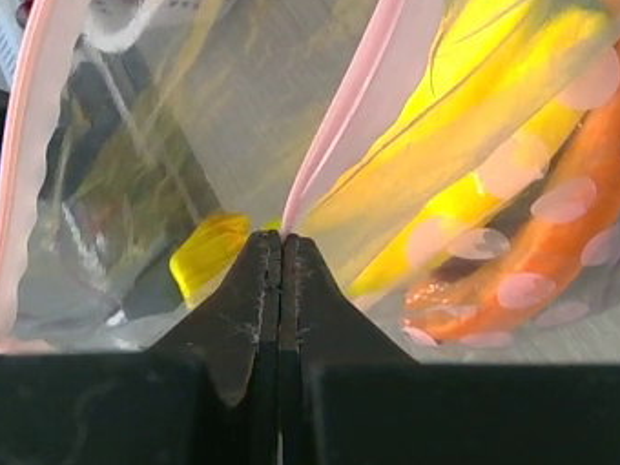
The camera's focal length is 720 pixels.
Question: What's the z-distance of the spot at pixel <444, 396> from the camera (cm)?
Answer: 3.5 centimetres

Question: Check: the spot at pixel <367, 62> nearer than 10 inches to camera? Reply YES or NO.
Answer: YES

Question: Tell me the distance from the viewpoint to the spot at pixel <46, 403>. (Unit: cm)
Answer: 3.4 centimetres

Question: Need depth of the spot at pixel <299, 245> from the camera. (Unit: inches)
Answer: 5.3 inches

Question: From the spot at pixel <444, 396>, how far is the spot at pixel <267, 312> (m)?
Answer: 0.066 metres

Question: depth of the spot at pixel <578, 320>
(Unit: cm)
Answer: 38.1 centimetres

